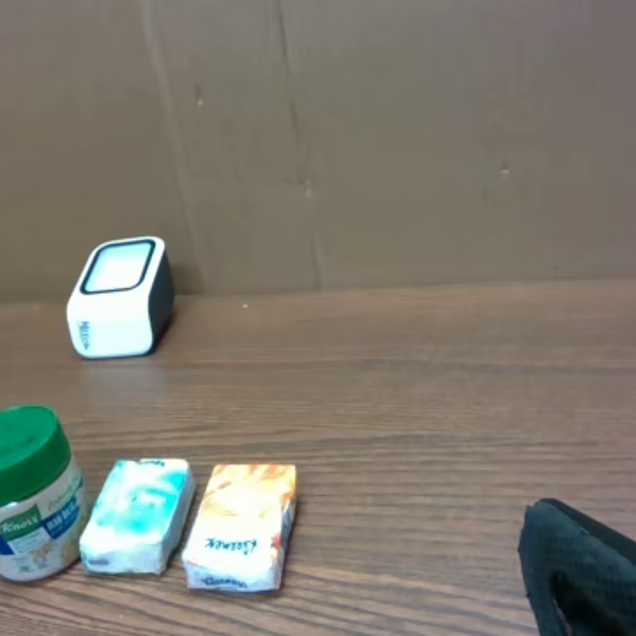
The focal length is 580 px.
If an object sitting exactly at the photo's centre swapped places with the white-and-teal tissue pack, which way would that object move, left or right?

Left.

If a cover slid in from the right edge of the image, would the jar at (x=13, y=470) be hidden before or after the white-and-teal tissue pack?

After.

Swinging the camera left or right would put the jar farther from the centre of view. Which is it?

Right.

